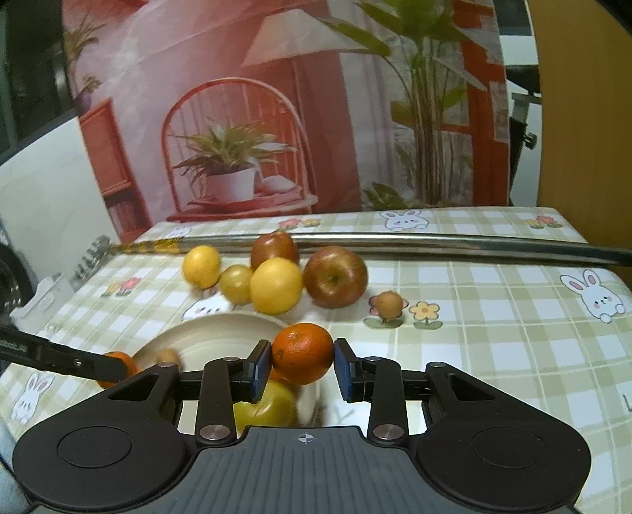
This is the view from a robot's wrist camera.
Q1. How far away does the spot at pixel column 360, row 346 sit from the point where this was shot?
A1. Around 27.1 centimetres

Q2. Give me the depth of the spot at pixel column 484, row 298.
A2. Around 28.4 centimetres

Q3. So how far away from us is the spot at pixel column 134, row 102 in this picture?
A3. Around 65.6 centimetres

